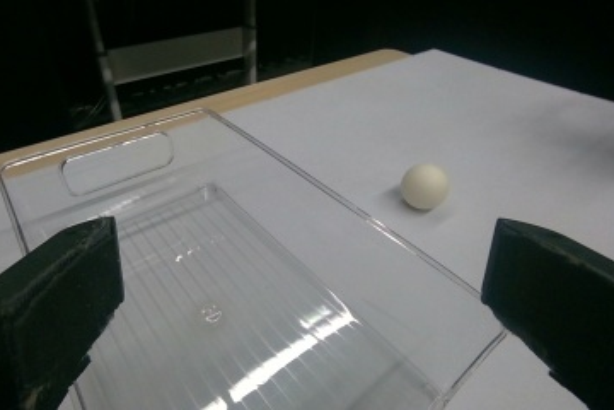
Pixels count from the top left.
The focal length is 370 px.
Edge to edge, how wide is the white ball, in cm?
Around 3.7cm

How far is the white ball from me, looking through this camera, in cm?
Around 31.2cm

